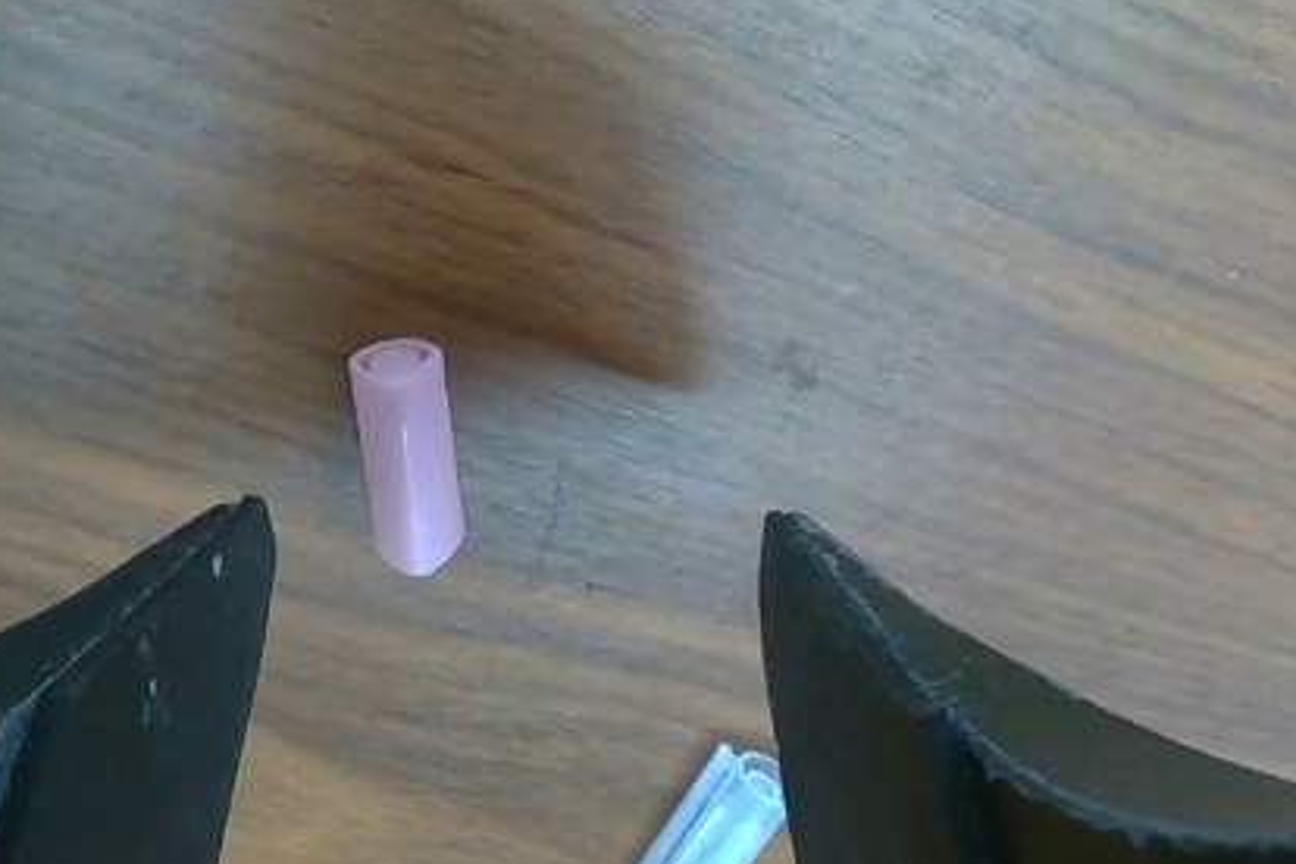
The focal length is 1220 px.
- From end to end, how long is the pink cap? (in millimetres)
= 32
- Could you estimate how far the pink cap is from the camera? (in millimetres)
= 158
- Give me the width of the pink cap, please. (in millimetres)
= 12
